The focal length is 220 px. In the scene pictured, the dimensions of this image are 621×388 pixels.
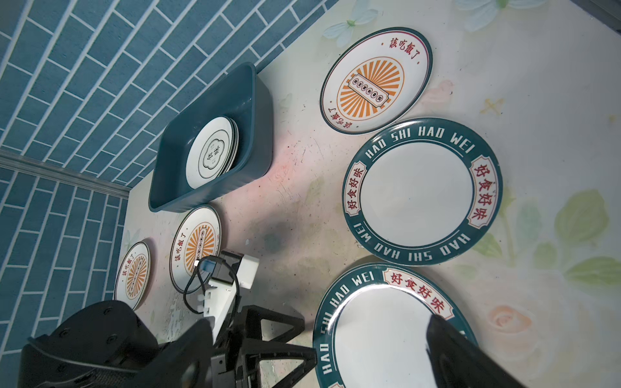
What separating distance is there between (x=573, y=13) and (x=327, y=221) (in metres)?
0.37

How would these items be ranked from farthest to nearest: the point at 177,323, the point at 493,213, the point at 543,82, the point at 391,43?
1. the point at 177,323
2. the point at 391,43
3. the point at 543,82
4. the point at 493,213

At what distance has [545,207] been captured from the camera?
0.22 m

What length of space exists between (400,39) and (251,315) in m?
0.44

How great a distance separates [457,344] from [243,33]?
2.092ft

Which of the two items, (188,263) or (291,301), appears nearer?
(291,301)

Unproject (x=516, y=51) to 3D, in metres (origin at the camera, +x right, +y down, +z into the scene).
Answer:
(0.247, -0.176, 0.270)

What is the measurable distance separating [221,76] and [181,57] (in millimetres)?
91

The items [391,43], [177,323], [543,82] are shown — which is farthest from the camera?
[177,323]

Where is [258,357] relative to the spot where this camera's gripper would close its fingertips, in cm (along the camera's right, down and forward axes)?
(-5.2, 8.2, 10.5)

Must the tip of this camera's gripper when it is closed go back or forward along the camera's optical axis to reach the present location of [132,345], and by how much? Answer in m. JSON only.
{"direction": "forward", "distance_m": 0.067}

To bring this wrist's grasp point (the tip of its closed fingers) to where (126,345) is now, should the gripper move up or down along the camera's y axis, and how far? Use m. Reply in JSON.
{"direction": "down", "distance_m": 0.046}

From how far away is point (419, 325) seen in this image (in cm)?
24.6

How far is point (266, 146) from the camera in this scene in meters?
0.42

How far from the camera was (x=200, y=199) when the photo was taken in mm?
480

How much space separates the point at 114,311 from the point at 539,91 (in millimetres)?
461

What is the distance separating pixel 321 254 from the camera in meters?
0.33

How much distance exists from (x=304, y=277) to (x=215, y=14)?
0.54 metres

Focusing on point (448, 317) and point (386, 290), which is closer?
point (448, 317)

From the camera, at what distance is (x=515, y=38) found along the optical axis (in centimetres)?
27.5

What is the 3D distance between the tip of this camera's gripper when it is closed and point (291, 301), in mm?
263

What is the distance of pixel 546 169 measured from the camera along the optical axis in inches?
8.91

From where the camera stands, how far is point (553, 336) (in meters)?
0.19

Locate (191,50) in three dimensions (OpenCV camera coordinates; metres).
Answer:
(-0.292, -0.335, 0.512)

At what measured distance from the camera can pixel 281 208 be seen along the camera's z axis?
0.40 m

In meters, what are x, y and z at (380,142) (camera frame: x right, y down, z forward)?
(0.095, -0.082, 0.319)
